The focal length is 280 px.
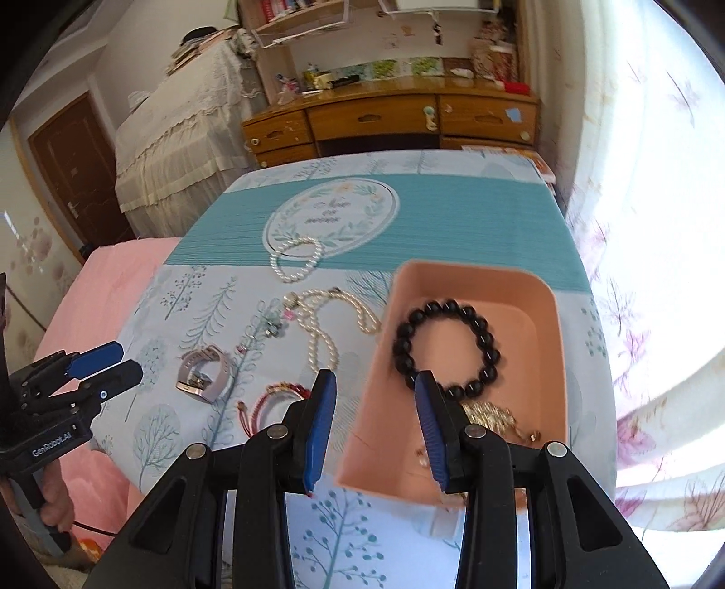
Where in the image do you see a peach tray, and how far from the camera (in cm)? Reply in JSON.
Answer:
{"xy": [559, 345], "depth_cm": 15.7}

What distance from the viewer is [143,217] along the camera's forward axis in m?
1.430

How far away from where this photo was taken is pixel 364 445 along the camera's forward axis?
0.526 feet

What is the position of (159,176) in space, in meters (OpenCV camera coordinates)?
(-1.263, -0.792, 1.116)

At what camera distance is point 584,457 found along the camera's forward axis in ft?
0.466

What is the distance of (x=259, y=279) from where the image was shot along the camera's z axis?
31.8 cm

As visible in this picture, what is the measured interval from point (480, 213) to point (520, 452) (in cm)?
31.8

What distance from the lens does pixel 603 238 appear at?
16.07 inches

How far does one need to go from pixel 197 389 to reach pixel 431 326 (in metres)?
0.224

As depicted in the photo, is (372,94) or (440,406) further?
(372,94)

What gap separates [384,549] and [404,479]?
5.6 cm

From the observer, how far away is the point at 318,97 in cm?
86.6

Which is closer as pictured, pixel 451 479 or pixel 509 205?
pixel 451 479

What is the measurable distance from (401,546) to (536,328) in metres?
0.202

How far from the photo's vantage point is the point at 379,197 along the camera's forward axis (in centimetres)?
37.9

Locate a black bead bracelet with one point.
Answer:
[446, 346]

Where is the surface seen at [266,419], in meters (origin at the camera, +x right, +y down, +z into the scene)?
(-0.091, 0.091, 0.210)

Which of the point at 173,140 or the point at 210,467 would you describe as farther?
the point at 173,140

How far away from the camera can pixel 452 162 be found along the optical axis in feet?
1.384
